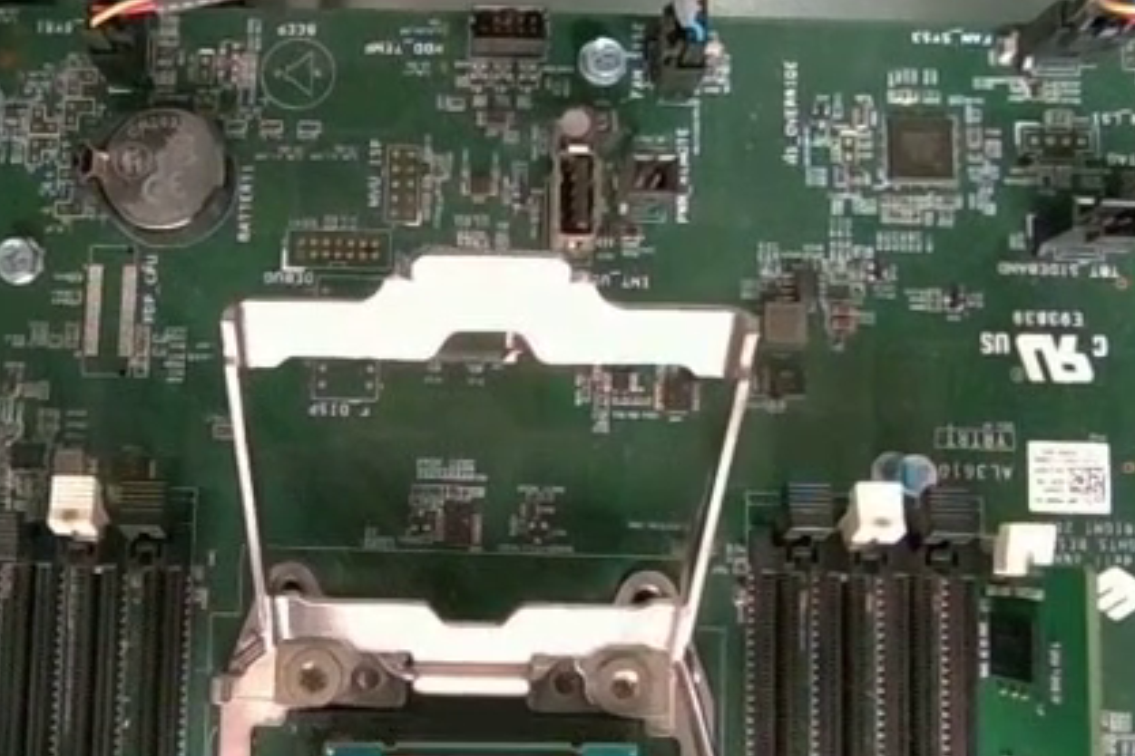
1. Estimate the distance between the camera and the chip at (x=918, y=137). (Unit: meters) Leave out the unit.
0.175
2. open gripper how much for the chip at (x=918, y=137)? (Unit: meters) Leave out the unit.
0.011
